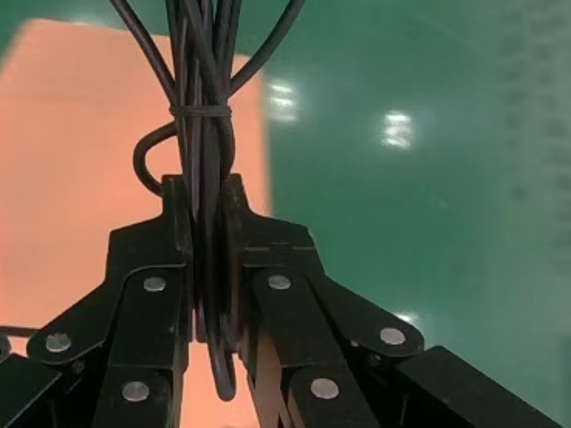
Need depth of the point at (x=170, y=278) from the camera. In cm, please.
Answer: The distance between the lens and the point at (x=170, y=278) is 11.8 cm.
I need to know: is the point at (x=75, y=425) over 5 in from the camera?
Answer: No
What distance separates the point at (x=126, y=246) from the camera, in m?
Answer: The z-distance from the camera to the point at (x=126, y=246) is 0.128 m.
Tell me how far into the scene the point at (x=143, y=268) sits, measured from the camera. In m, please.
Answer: Relative to the camera, the point at (x=143, y=268) sits at a depth of 0.120 m.
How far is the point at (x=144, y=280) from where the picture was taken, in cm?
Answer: Looking through the camera, the point at (x=144, y=280) is about 11.6 cm away.
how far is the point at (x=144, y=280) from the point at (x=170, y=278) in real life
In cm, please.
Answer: The point at (x=144, y=280) lies at a distance from the point at (x=170, y=278) of about 0.5 cm.
